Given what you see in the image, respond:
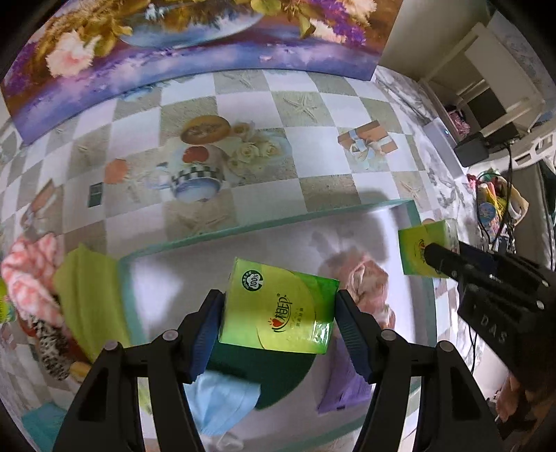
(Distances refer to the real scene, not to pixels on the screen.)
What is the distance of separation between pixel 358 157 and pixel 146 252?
243 millimetres

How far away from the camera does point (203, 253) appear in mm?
174

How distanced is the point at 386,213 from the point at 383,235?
0.027 meters

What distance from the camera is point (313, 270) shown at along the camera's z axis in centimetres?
19.5

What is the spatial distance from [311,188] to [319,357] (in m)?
0.169

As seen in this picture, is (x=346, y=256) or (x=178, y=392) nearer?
(x=178, y=392)

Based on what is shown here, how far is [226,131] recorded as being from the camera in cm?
19.8

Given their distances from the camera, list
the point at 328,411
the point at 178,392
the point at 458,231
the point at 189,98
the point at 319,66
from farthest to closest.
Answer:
the point at 458,231, the point at 319,66, the point at 189,98, the point at 328,411, the point at 178,392

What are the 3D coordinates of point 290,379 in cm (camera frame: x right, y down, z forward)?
(1.1, 11.4, 14.6)

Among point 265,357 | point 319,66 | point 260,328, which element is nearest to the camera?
point 260,328

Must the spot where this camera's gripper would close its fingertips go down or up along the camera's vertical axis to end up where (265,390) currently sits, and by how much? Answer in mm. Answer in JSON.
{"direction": "down", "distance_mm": 87}

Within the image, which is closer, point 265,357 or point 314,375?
point 265,357

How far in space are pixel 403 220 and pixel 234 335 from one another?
22.2 centimetres

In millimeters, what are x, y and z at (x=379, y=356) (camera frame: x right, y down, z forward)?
(39, 45, 66)

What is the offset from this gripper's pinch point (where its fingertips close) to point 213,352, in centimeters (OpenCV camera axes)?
(-4.7, 4.8, 0.6)

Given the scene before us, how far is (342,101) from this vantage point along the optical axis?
24.0 centimetres

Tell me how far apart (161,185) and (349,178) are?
197 millimetres

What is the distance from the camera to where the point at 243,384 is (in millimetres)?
126

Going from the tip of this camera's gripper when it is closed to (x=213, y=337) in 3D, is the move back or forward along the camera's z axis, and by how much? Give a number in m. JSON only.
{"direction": "back", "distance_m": 0.036}

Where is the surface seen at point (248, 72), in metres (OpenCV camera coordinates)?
(-0.038, -0.221, 0.218)

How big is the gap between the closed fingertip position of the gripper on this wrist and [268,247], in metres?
0.064

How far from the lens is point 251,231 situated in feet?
0.610

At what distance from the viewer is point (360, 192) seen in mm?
224

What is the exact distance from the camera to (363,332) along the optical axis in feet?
0.255

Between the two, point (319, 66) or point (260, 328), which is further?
point (319, 66)

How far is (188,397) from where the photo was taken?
114 millimetres

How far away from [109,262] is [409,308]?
0.331 metres
